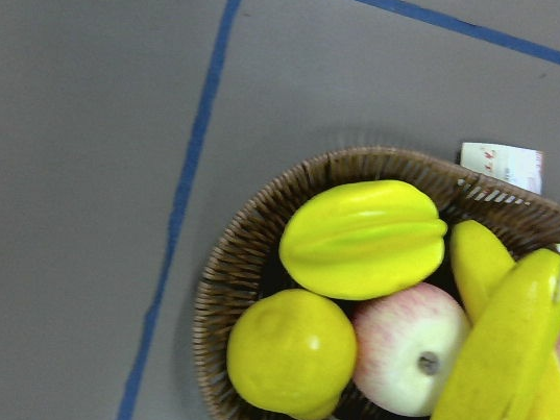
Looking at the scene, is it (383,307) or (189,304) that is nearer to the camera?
(383,307)

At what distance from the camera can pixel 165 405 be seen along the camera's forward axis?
33.2 cm

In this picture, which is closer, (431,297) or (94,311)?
(431,297)

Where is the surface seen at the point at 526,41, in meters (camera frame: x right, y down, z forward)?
(0.188, -0.129, 0.373)

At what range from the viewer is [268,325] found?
27.7 centimetres

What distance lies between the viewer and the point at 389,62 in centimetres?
35.4

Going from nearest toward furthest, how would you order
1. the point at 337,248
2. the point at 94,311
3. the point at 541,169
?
1. the point at 337,248
2. the point at 94,311
3. the point at 541,169

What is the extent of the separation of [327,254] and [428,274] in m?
0.066

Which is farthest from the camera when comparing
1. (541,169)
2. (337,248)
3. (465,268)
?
(541,169)

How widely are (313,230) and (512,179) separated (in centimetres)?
17.7

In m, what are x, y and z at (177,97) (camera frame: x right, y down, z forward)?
(-0.070, -0.077, 0.329)

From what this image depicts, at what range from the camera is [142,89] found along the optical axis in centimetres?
32.5

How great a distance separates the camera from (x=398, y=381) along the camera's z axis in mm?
276

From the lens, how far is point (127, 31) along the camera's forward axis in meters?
0.322

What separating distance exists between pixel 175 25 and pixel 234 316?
20.1 centimetres

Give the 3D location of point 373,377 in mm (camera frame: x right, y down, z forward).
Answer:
(54, 97, 282)

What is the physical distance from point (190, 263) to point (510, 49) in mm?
288

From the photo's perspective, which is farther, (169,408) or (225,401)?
(169,408)

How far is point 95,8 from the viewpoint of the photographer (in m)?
0.318

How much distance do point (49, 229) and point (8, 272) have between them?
0.038 m

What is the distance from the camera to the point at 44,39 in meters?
0.313

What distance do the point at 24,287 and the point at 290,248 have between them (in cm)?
18.0

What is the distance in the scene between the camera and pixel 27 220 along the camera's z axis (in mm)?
314
